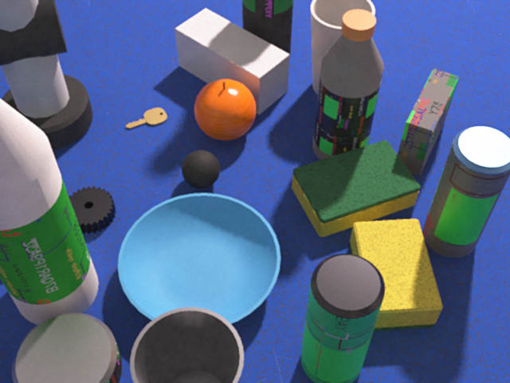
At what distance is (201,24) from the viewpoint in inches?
30.27

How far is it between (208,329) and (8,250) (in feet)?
0.54

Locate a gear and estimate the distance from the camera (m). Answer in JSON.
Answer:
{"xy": [92, 208], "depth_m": 0.652}

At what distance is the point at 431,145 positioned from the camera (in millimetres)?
694

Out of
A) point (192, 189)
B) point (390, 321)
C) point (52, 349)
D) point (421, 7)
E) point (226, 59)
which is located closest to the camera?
point (52, 349)

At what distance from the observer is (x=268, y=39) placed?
2.532 ft

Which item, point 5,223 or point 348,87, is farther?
point 348,87

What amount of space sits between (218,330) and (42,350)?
5.94 inches

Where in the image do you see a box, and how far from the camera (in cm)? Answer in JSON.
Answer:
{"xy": [232, 57], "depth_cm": 73.2}

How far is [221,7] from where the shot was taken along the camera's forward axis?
34.75 inches

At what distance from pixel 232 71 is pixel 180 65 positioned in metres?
0.10

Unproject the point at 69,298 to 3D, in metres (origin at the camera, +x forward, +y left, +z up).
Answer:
(0.567, 0.161, -0.093)

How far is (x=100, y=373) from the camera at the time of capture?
52.4cm

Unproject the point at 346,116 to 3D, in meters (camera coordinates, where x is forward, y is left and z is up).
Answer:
(0.647, -0.090, 0.074)

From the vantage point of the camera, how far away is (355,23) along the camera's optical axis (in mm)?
588

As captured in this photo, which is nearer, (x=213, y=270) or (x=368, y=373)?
(x=368, y=373)

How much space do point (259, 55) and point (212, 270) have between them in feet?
0.85

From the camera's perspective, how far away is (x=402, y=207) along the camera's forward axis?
0.66 metres

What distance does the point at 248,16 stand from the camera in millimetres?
759
